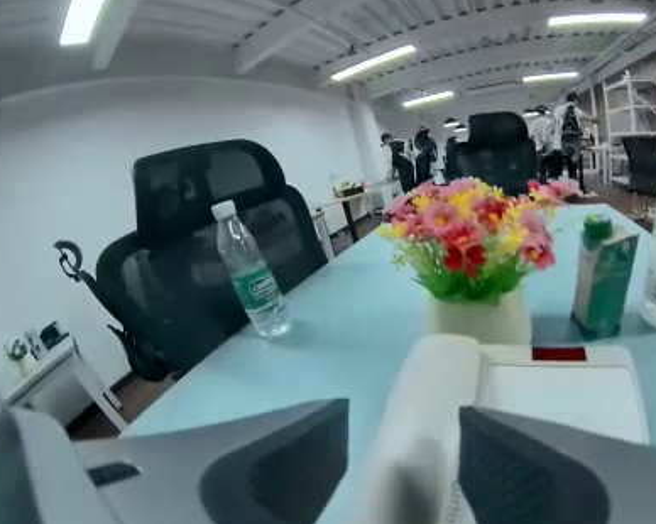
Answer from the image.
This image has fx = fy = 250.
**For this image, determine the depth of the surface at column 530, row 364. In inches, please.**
5.0

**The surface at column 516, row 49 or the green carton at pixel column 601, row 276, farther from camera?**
surface at column 516, row 49

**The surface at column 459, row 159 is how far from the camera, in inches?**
41.8

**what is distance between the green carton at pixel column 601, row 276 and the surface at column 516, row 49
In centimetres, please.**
527.3

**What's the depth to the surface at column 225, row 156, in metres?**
0.572

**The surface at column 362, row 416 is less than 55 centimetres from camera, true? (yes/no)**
Yes

